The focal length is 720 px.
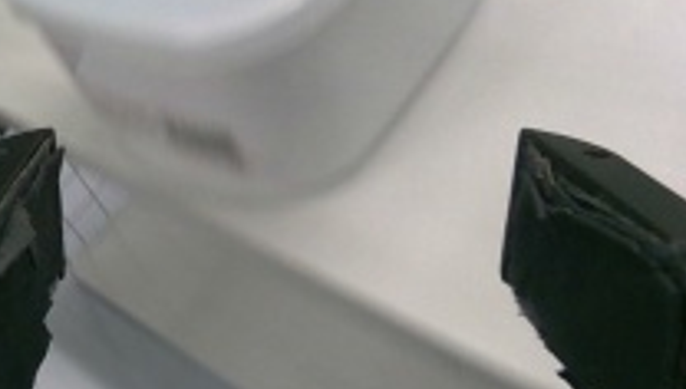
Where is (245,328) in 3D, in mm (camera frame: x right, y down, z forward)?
(-54, 73, 394)

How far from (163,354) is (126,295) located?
0.141ft

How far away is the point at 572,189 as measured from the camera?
90mm

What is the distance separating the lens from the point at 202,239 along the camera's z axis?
1.435 ft

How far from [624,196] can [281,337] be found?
31.7 cm

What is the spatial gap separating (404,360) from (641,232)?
11.64 inches

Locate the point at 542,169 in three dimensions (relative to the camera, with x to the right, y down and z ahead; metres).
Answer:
(0.025, -0.003, 0.096)

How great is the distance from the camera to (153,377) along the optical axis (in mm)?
405

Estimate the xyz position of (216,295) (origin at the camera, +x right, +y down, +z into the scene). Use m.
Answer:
(-0.073, 0.058, 0.410)

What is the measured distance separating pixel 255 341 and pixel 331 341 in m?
0.04

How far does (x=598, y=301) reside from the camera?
8.6cm

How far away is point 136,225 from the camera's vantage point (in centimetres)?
45.6

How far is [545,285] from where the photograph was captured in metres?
0.10

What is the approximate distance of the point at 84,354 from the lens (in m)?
0.42

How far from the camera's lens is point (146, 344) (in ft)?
1.37

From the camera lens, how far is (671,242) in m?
0.08

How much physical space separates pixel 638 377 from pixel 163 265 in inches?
14.90
